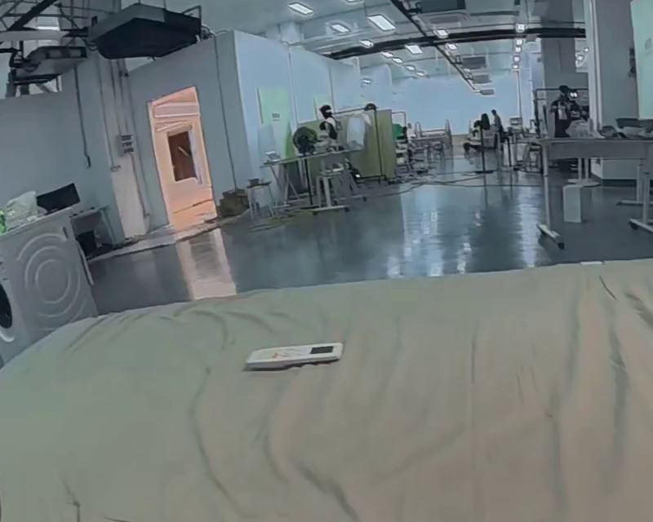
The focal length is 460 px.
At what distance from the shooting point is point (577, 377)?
0.512 m

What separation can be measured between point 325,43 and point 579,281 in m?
7.482

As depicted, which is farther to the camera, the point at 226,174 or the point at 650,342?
the point at 226,174

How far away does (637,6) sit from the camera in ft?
10.949

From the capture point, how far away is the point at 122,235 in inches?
295.24

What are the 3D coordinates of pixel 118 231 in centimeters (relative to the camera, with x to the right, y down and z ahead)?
(-348.0, -61.9, 750.7)

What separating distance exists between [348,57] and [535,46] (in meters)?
2.854

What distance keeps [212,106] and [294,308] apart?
7.053m

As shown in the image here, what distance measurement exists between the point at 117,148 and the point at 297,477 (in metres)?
8.144

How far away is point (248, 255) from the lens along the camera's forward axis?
457.1 cm

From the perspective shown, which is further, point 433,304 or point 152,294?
point 152,294

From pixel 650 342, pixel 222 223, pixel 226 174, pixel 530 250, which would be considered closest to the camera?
pixel 650 342

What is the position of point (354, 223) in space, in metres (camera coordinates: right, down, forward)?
(0.283, -0.387, 4.907)

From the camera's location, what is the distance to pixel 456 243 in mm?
3442

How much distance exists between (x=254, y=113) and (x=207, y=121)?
0.796m

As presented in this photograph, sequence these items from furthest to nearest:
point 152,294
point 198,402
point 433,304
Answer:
point 152,294 > point 433,304 > point 198,402

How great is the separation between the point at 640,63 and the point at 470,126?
3.084 meters

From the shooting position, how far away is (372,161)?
692.0 centimetres

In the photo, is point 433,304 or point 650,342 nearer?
point 650,342

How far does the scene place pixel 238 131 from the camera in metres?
7.243

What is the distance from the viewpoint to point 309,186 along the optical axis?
264.91 inches

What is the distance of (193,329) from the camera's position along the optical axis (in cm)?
103.9

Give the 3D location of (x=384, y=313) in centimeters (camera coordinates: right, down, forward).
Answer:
(10.8, 9.9, 87.5)
